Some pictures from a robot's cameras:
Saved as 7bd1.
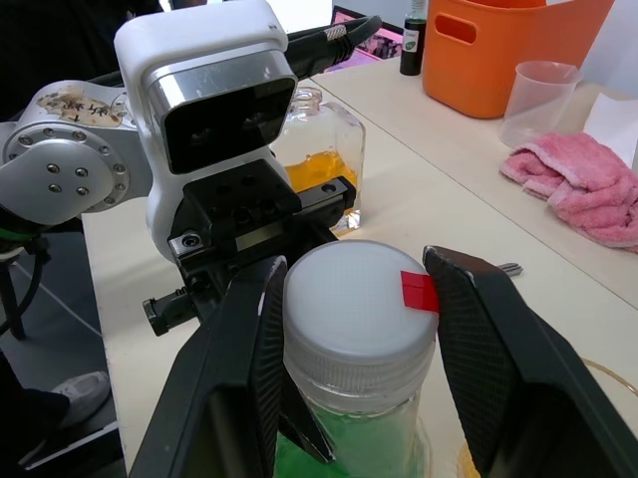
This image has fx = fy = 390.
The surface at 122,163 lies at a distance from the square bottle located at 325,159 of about 17.1 centimeters.
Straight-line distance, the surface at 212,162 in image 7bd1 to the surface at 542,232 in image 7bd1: 36.4 centimeters.
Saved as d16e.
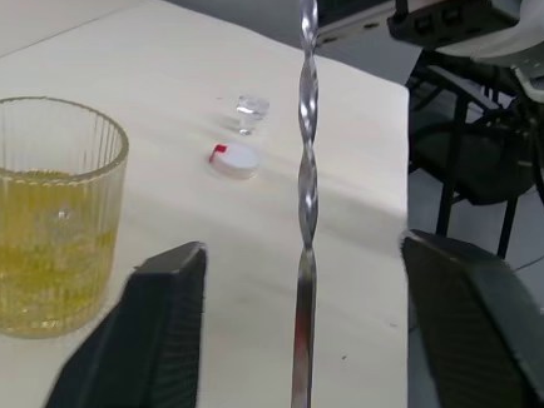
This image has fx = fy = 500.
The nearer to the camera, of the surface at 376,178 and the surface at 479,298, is the surface at 479,298.
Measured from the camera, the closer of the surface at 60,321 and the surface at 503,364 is the surface at 503,364.
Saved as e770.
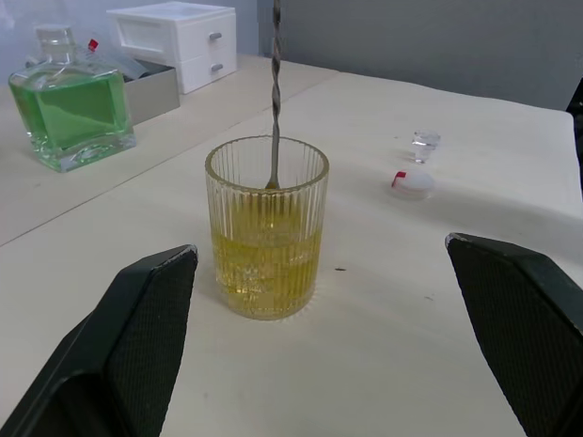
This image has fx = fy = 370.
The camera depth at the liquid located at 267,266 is 21.3 centimeters.
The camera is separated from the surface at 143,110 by 48.0 centimeters.
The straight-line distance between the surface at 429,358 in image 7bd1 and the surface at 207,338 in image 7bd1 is 5.2 centimeters.
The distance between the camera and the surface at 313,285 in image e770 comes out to 24.6 centimeters.
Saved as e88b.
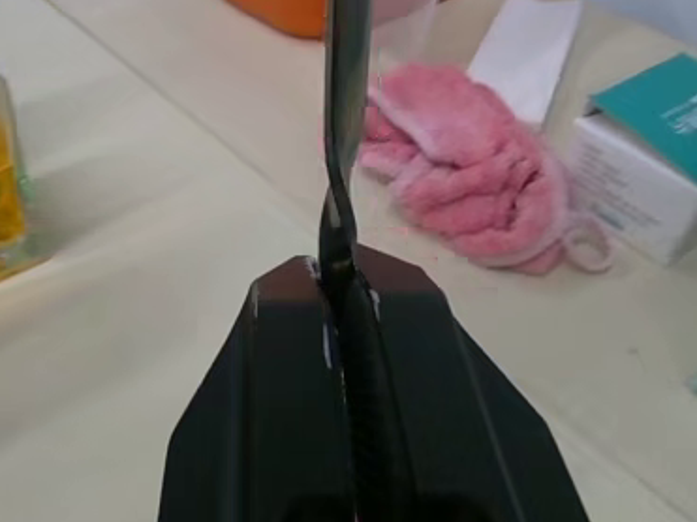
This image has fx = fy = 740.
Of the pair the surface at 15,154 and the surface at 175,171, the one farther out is the surface at 175,171.
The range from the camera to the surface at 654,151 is 41.7 centimeters.
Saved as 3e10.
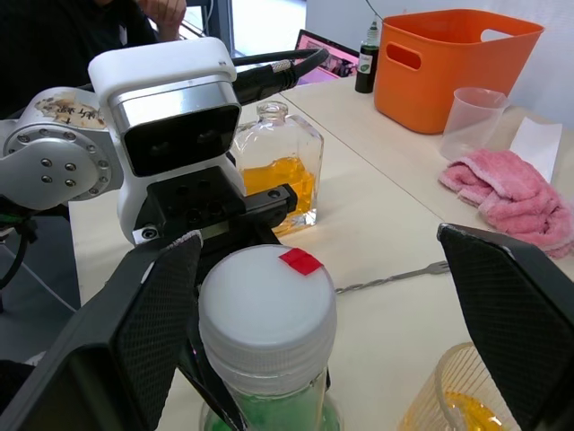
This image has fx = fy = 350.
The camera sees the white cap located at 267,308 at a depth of 9.0 centimeters.
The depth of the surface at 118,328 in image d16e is 6.6 centimeters.
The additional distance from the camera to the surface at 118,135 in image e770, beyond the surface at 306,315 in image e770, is 16.1 centimeters.
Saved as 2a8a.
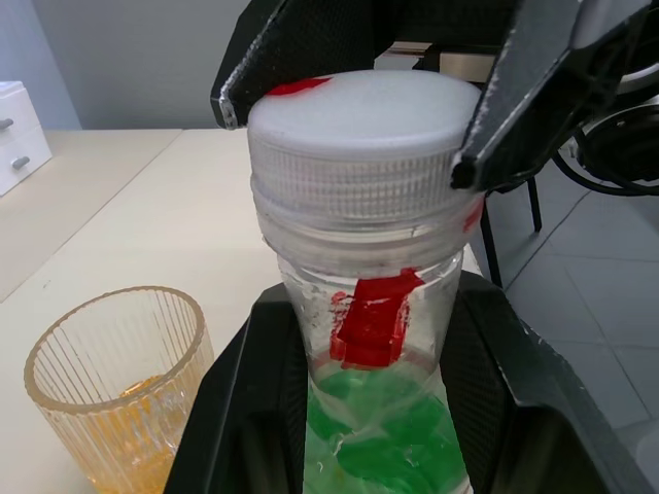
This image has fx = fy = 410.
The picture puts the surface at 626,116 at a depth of 22.9 centimeters.
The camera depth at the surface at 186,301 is 19.8 centimeters.
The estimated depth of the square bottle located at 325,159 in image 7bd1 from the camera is 32.6 centimeters.
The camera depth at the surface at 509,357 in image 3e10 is 7.1 centimeters.
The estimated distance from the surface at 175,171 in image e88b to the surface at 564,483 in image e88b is 40.4 centimeters.
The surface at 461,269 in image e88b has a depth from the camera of 40.9 centimeters.
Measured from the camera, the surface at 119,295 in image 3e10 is 6.3 centimeters away.
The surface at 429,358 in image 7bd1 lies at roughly 9.1 centimeters from the camera.
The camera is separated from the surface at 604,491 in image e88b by 32.6 centimeters.
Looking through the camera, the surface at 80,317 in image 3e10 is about 6.0 centimeters away.
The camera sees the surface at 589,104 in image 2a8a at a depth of 6.4 centimeters.
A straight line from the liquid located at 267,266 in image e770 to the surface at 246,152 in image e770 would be 7.1 centimeters long.
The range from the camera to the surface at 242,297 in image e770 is 23.0 centimeters.
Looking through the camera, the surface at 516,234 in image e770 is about 31.9 centimeters away.
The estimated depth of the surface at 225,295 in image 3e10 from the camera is 9.3 centimeters.
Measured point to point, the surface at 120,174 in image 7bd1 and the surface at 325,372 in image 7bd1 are 16.2 centimeters apart.
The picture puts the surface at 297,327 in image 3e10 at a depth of 8.6 centimeters.
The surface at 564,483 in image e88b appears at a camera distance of 6.6 centimeters.
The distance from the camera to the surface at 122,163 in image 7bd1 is 19.1 centimeters.
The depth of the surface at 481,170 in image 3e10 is 44.6 centimeters.
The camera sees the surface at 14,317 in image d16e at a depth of 23.0 centimeters.
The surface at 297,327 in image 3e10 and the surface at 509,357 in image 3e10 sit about 4.5 centimeters from each other.
